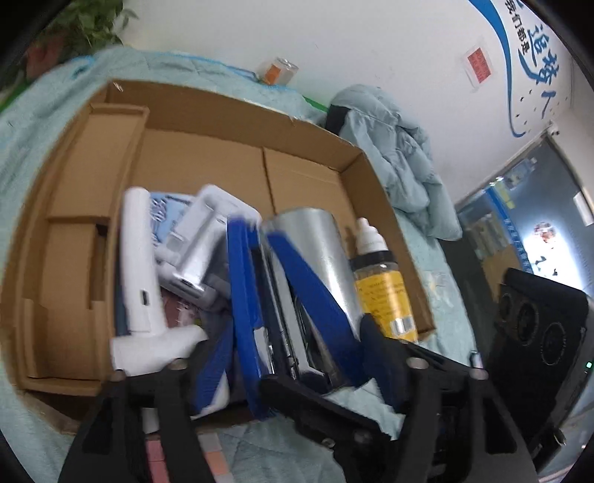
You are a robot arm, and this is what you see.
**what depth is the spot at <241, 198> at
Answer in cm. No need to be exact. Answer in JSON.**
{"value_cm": 31}

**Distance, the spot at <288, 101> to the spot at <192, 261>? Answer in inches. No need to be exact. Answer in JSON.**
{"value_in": 27}

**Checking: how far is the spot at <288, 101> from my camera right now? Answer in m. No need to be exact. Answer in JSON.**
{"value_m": 0.62}

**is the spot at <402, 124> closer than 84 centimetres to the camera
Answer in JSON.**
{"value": true}

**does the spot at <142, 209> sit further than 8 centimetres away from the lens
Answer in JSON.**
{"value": true}

